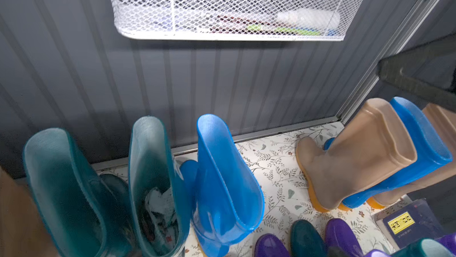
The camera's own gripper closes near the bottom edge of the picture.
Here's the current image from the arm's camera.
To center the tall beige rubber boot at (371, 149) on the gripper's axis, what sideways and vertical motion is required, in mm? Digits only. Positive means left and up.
[-267, -83]
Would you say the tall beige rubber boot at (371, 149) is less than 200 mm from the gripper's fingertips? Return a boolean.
False
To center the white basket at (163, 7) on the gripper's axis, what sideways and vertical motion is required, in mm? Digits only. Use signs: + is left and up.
[+82, +123]
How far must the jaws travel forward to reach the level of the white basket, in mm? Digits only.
209
